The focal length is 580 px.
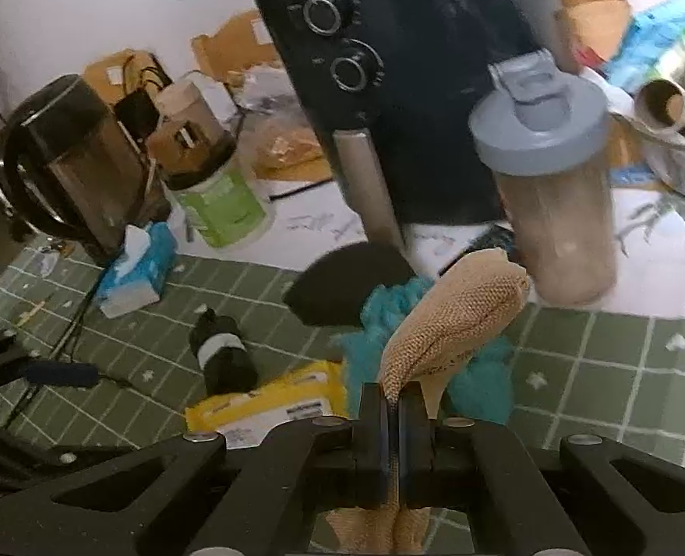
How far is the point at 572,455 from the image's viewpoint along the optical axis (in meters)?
0.089

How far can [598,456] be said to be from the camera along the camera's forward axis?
0.286 ft

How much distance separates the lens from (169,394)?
1.777ft

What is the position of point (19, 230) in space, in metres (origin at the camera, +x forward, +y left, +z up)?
(2.269, 1.416, 0.193)

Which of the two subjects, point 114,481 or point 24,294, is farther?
point 24,294

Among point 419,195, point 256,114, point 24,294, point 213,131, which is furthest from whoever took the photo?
point 24,294

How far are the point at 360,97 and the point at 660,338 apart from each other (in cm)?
29.7

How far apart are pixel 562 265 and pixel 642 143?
5.84 inches

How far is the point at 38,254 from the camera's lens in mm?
948

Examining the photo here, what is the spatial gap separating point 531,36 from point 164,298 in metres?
0.486

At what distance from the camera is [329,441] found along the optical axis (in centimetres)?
10.5

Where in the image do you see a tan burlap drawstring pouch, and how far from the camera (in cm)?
[460, 318], 13.3 cm

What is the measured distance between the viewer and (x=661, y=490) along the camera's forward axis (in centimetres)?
7.6

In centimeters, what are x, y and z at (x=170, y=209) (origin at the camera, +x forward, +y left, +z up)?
(82.9, 25.3, 9.8)

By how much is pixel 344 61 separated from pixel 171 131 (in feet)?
0.795

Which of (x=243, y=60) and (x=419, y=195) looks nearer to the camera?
(x=419, y=195)

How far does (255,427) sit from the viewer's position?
416 millimetres

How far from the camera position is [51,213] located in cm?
72.3
